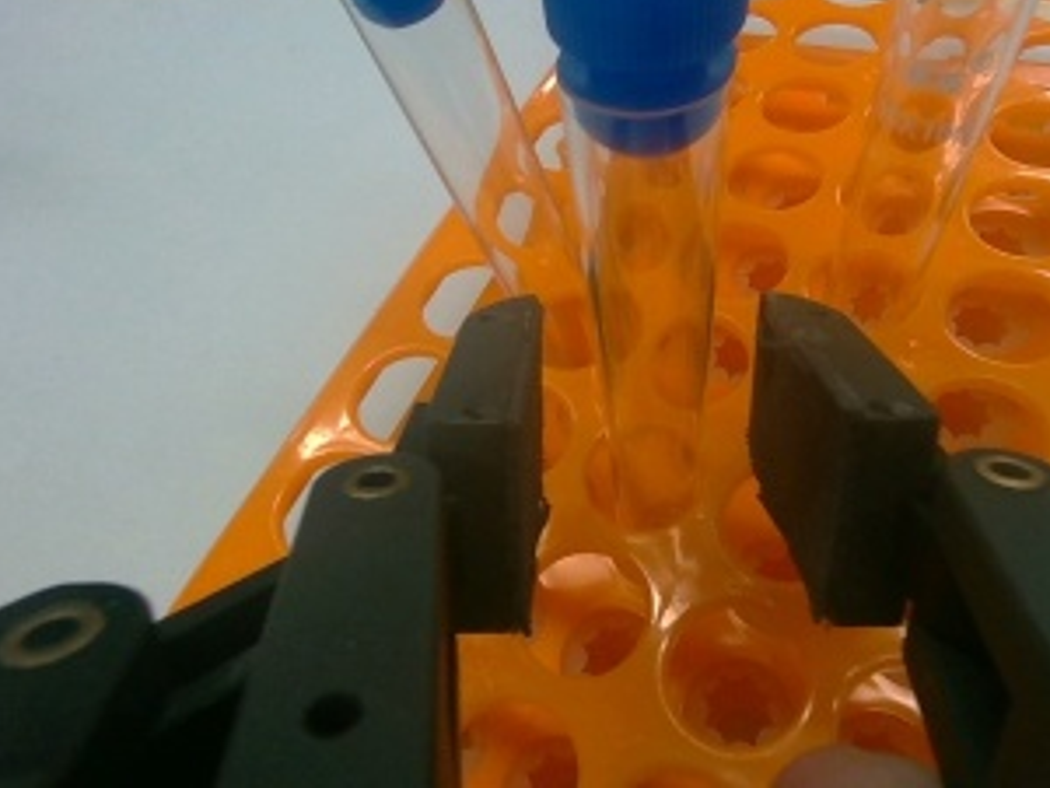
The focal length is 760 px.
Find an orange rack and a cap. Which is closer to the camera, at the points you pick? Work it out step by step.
Orange rack: at (673, 684), depth ≈ 10.0 cm
Cap: at (642, 5), depth ≈ 4.7 cm
Depths: 4.7 < 10.0
Answer: cap
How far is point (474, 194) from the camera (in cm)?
10.5
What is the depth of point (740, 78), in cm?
16.8
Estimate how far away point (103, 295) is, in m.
0.237
